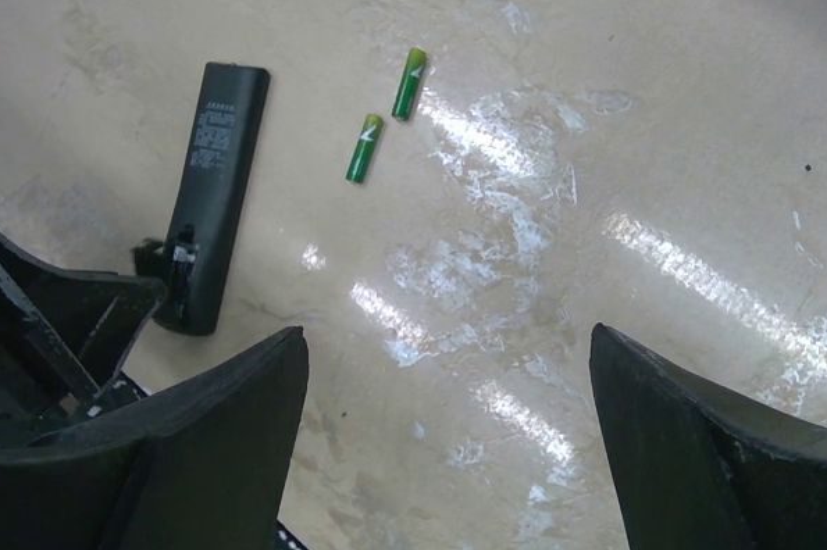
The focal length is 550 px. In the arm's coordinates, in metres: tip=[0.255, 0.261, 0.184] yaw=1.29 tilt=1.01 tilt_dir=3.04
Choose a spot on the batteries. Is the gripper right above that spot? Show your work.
Batteries: at (364, 149)
Where the gripper would land: (532, 335)
Error right in the image ≈ -0.098 m
Error up in the image ≈ 0.114 m
Image right, in the arm's axes = (cos(yaw), sin(yaw)) = (cos(1.29), sin(1.29)) = (0.277, 0.961)
Image up, in the arm's axes = (-sin(yaw), cos(yaw)) = (-0.961, 0.277)
Move = error right * image right + error up * image up = -0.098 * (0.277, 0.961) + 0.114 * (-0.961, 0.277) = (-0.137, -0.063) m
New position = tip + move = (0.255, 0.261) + (-0.137, -0.063) = (0.118, 0.198) m
Length of the move = sqrt((-0.137)^2 + (-0.063)^2) = 0.151 m
Lined up (within 0.02 m)? 0.151 >= 0.02, so no
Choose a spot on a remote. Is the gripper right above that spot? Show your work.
Remote: at (211, 195)
Where the gripper would land: (532, 335)
Error right in the image ≈ -0.204 m
Error up in the image ≈ 0.092 m
Image right, in the arm's axes = (cos(yaw), sin(yaw)) = (cos(1.29), sin(1.29)) = (0.277, 0.961)
Image up, in the arm's axes = (-sin(yaw), cos(yaw)) = (-0.961, 0.277)
Move = error right * image right + error up * image up = -0.204 * (0.277, 0.961) + 0.092 * (-0.961, 0.277) = (-0.145, -0.171) m
New position = tip + move = (0.255, 0.261) + (-0.145, -0.171) = (0.110, 0.090) m
Length of the move = sqrt((-0.145)^2 + (-0.171)^2) = 0.224 m
Lined up (within 0.02 m)? 0.224 >= 0.02, so no
